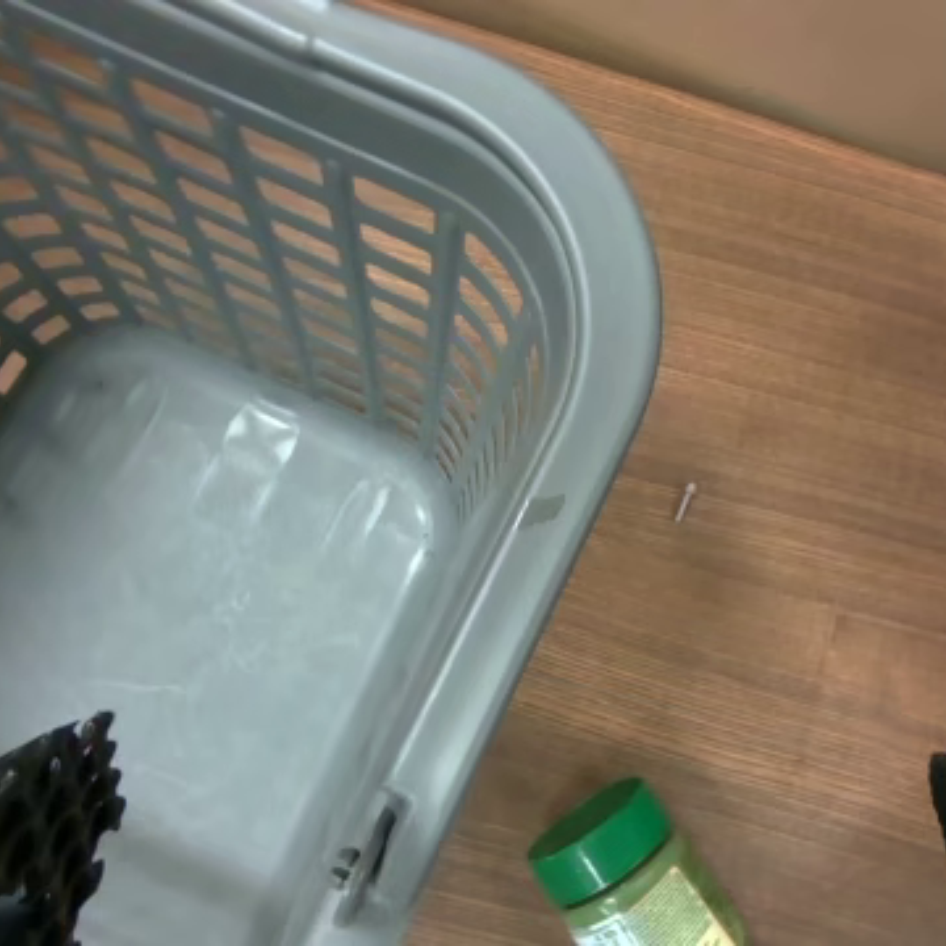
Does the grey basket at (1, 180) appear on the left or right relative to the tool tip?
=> Left
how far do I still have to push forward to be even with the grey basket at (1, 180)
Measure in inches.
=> 10.7 inches
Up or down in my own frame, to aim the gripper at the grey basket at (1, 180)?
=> Up
